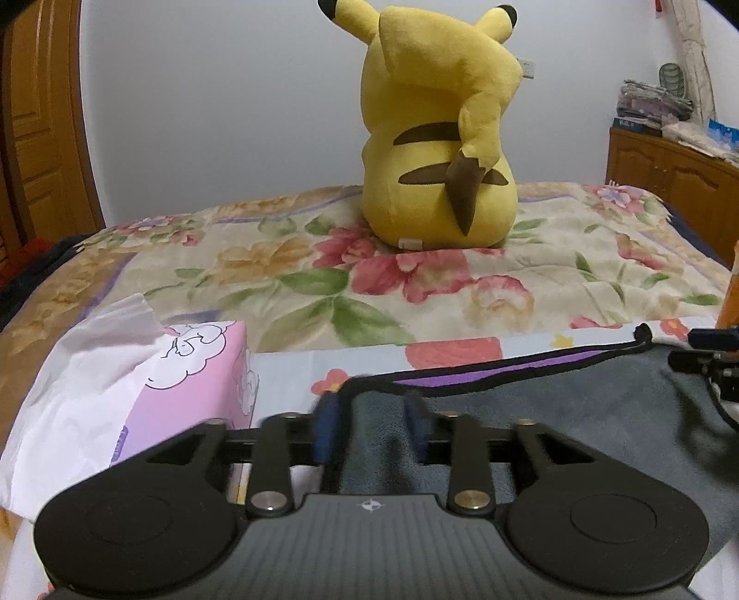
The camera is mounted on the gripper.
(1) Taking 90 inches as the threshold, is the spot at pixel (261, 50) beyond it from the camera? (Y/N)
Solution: N
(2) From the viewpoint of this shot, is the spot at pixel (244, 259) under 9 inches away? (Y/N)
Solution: N
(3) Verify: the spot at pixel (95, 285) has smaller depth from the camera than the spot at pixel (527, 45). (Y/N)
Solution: Y
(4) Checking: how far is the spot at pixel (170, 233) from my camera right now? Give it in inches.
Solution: 21.6 inches
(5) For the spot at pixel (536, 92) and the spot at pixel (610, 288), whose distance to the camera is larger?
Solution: The spot at pixel (536, 92)
